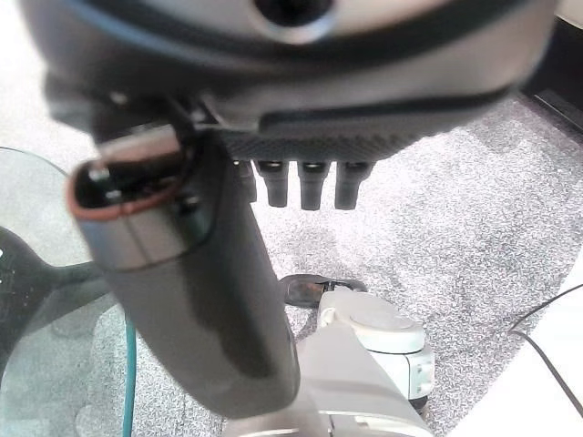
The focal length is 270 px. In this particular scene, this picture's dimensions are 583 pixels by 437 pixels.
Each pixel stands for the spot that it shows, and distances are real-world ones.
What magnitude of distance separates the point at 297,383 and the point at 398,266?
0.539 metres

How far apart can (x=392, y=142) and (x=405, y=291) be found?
22.74 inches

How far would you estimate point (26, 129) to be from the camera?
0.750 metres

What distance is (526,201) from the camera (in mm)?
589

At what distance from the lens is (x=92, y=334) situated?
61.7cm

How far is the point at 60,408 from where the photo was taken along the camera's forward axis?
59.8cm

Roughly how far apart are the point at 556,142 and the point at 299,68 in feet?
2.754

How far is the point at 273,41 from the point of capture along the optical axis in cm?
4.4

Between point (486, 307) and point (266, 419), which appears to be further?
point (486, 307)

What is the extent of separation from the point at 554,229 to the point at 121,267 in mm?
800

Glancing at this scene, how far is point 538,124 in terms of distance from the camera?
0.615 m

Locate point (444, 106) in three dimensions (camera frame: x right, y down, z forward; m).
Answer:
(0.030, -0.023, 0.052)

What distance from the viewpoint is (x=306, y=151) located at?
76 millimetres

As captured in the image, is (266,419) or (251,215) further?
(266,419)

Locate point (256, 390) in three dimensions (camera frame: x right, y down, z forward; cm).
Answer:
(-1.0, 5.1, 8.3)

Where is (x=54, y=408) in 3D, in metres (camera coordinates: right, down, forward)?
(-0.536, 0.419, 0.600)

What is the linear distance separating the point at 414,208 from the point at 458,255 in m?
0.136

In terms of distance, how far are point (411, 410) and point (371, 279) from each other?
1.521 ft

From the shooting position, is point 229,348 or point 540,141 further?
point 540,141

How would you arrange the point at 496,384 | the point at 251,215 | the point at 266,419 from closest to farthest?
1. the point at 251,215
2. the point at 266,419
3. the point at 496,384

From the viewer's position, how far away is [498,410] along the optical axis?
0.531 meters

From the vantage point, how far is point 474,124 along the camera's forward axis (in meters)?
0.626

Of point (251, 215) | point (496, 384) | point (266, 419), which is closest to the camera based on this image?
point (251, 215)
